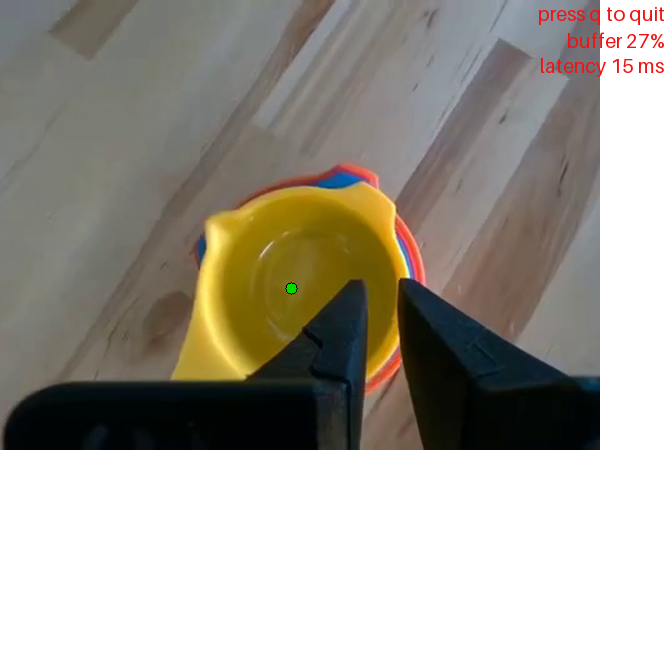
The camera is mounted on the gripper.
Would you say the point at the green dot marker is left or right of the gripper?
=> Left.
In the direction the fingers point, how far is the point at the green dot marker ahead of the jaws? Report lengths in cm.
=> 6.0 centimetres.
